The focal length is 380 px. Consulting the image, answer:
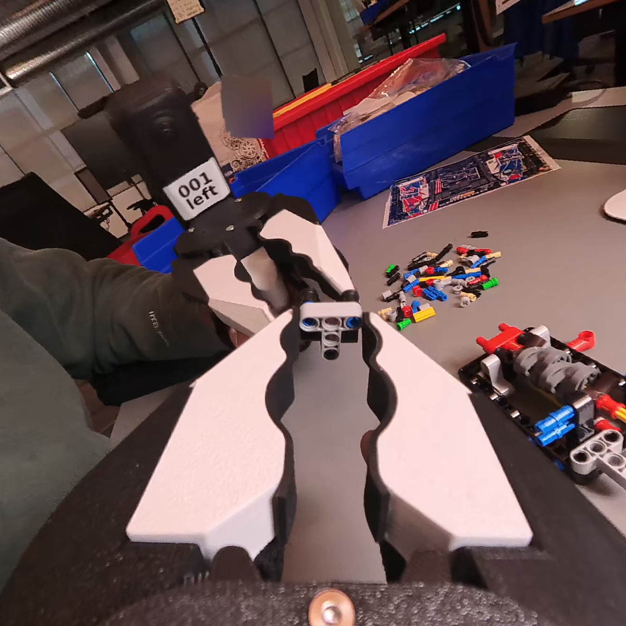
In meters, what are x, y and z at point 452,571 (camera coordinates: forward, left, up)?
(0.059, -0.024, -0.044)

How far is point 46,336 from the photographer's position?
0.384 m

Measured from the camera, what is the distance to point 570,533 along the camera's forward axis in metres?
0.057

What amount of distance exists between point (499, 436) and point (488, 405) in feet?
0.033

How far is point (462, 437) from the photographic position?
0.077m

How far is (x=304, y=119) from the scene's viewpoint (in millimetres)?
799

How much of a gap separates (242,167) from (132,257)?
14.05 inches

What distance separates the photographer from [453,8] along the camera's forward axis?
435.2 centimetres

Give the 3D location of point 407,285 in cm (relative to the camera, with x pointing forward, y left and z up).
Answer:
(34.8, -8.8, 2.3)

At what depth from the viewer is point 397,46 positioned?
4.546 meters

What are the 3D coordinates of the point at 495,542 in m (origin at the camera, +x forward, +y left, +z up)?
(0.057, -0.030, -0.038)

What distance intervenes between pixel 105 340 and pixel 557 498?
440 mm

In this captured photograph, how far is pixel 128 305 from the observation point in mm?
404

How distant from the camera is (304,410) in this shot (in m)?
0.274

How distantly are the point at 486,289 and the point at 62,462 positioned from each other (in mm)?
336

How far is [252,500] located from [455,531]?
35 millimetres

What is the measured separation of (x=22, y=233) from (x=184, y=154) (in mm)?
1152

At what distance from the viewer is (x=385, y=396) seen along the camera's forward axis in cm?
9.8
